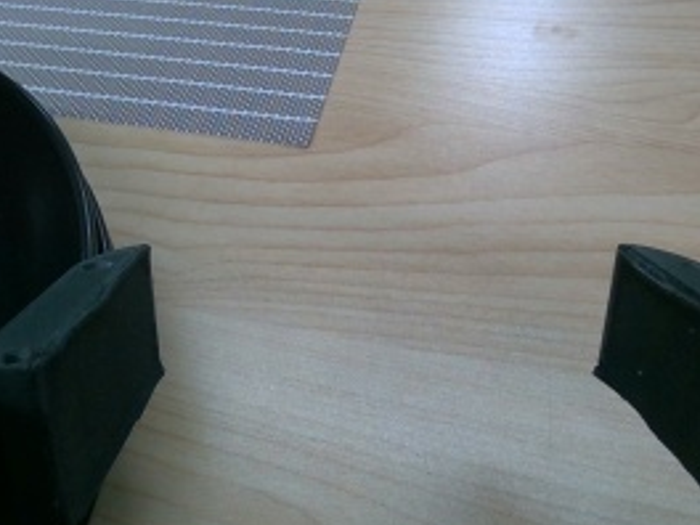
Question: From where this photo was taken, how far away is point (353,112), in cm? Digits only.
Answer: 20.4

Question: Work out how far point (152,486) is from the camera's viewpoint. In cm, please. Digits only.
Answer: 13.6

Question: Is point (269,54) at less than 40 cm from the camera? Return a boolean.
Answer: true

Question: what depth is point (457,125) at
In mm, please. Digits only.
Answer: 198

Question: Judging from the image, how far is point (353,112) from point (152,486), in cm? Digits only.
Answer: 13.5

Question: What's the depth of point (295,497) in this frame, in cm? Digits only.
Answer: 13.4

